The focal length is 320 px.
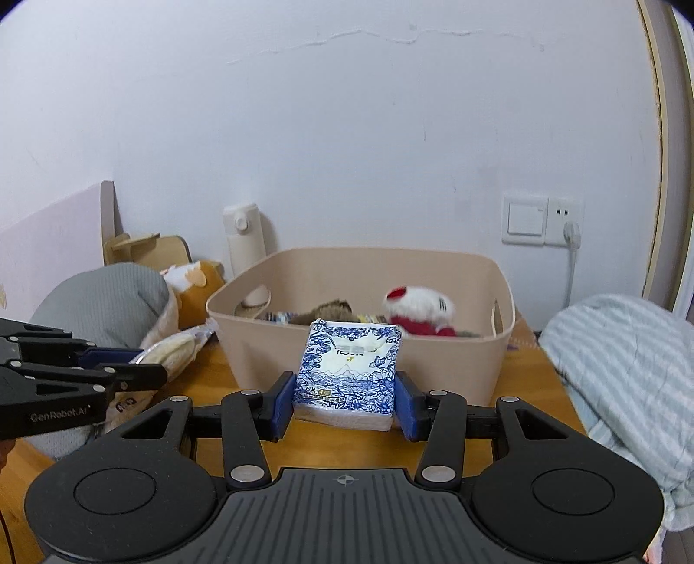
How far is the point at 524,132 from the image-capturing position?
0.428m

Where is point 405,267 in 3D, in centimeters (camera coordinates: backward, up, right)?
(-41.9, 5.0, 7.7)

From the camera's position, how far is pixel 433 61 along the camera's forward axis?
397 millimetres

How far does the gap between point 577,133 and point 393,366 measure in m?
0.574

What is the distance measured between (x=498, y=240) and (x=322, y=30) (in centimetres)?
47.6

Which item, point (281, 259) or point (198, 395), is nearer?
point (198, 395)

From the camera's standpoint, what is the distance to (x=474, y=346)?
22.1 centimetres

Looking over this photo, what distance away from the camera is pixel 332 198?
0.530 m

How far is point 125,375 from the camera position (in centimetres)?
15.9

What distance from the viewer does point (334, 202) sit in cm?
53.2

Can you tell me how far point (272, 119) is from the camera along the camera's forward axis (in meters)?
0.475

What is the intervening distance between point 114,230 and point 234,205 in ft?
1.086

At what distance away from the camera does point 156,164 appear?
20.70 inches

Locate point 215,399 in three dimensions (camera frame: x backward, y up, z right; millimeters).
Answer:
(-355, -113, -157)

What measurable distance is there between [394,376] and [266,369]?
19.2 cm

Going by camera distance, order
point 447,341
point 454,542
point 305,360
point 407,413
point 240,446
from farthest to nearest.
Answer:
1. point 447,341
2. point 305,360
3. point 407,413
4. point 240,446
5. point 454,542

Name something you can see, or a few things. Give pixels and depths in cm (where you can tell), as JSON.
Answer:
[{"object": "plugged cable", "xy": [570, 234]}, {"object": "blue-and-white tissue pack", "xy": [349, 369], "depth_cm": 14.4}, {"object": "striped blue blanket", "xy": [625, 372]}, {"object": "red-and-white plush toy", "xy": [418, 310], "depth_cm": 27.8}, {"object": "wooden table", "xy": [338, 451], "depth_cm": 28.2}]

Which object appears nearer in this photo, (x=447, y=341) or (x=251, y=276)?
(x=447, y=341)
